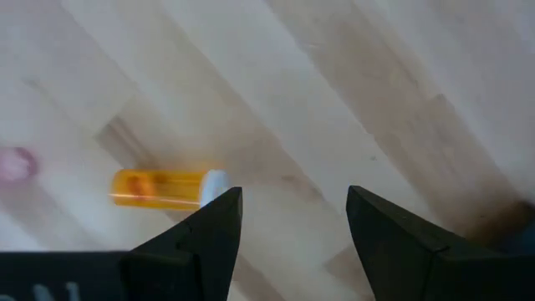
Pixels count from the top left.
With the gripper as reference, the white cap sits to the left.
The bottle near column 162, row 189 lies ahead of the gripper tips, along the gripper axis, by 4.7 centimeters.
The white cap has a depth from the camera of 15.6 centimeters.
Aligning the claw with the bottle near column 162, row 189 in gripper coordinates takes 7.5 centimeters left and 2.1 centimeters down.
